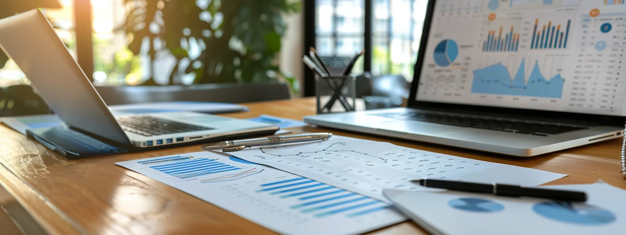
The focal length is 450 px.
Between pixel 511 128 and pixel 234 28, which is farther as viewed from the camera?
pixel 234 28

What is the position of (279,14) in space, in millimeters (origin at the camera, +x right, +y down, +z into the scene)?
(-262, -818, 3574)

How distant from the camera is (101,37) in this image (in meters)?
4.02

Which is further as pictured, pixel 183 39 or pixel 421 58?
pixel 183 39

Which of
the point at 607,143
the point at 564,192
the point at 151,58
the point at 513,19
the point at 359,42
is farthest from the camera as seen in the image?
the point at 359,42

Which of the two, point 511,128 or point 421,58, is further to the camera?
point 421,58

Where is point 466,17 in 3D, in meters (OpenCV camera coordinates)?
(0.32, -0.21, 0.94)

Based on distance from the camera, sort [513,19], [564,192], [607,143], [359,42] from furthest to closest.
1. [359,42]
2. [513,19]
3. [607,143]
4. [564,192]

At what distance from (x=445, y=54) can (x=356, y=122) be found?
305mm

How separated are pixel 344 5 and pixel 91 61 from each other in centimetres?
267

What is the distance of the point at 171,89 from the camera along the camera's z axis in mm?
1706

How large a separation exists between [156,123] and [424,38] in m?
0.60

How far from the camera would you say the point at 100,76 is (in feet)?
13.7

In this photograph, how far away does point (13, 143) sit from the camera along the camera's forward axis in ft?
2.37

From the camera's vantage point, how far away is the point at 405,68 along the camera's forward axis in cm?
472

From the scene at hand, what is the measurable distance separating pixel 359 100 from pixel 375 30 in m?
3.28

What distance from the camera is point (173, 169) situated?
0.52 m

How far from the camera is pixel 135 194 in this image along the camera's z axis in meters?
0.42

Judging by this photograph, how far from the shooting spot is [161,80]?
14.8ft

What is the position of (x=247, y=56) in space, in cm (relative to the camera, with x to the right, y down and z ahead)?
(-53, -49, 362)

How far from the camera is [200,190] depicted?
43 centimetres

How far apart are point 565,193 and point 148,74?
4437 millimetres

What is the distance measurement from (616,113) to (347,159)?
467 mm
